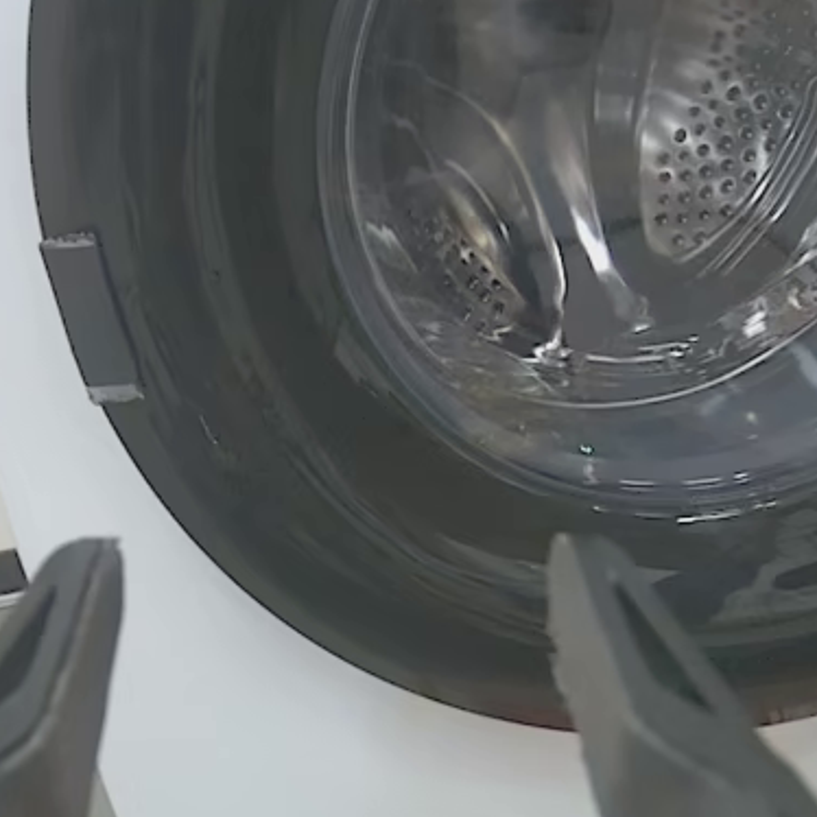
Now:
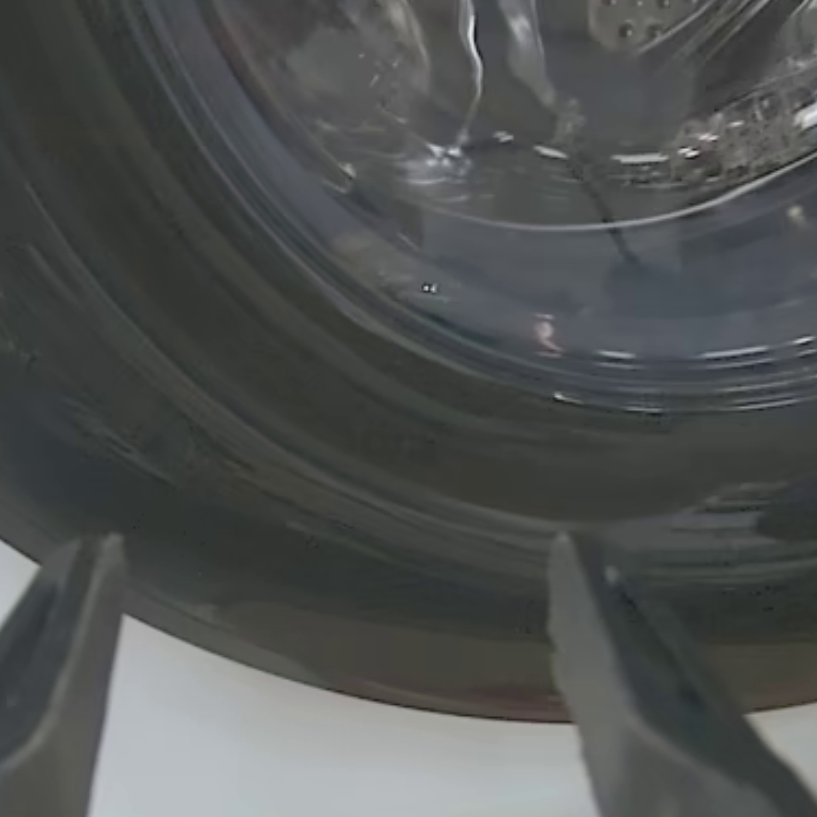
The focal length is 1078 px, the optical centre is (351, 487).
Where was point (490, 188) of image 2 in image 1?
[557, 381]
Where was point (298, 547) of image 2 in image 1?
[470, 621]
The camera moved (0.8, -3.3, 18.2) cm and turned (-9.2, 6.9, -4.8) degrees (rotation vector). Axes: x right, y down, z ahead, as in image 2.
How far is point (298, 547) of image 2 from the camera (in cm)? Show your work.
Match in image 1: (470, 621)
Lens distortion: small
With the camera's turn undone = (470, 621) rotated by (9.2, -6.9, 4.8) degrees = (335, 451)
Disparity in y = 451 − 547 = -96 px
Pixels from centre = 451 − 487 = -36 px
Depth = (focal length × move down − pixels from centre × move ahead) ÷ disparity = (1078 × (-3.3) − (-36) × 18.2) ÷ (-96) = (-3557.4 − (-655.2)) ÷ (-96) = -2902.2 ÷ (-96) = 30.2 cm
